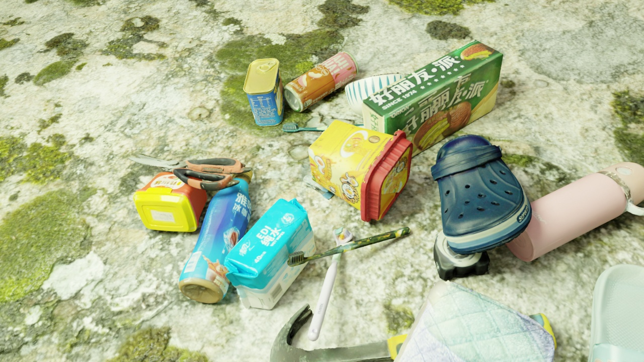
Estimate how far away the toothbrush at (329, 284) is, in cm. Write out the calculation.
Opposite edges: (345, 228), (316, 340)
Actual size parallel to the image plane ≈ 14.8 cm
Apparent size = √((345 - 316)² + (340 - 228)²) = 116 px
Focal length ≈ 460 px
Distance = focal length · actual size / apparent size = 460 · 14.8 / 116 = 58.7 cm
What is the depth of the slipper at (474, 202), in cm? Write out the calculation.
Opposite edges: (452, 139), (498, 246)
Actual size parallel to the image plane ≈ 15.4 cm
Apparent size = √((498 - 452)² + (246 - 139)²) = 116 px
Distance = focal length · actual size / apparent size = 460 · 15.4 / 116 = 61.1 cm
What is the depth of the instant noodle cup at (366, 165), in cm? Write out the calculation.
Opposite edges: (308, 154), (412, 154)
Actual size parallel to the image plane ≈ 15.1 cm
Apparent size = 412 - 308 = 104 px
Distance = focal length · actual size / apparent size = 460 · 15.1 / 104 = 66.8 cm
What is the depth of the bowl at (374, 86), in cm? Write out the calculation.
Opposite edges: (355, 112), (400, 73)
Actual size parallel to the image plane ≈ 10.2 cm
Apparent size = √((400 - 355)² + (112 - 73)²) = 60 px
Distance = focal length · actual size / apparent size = 460 · 10.2 / 60 = 78.2 cm
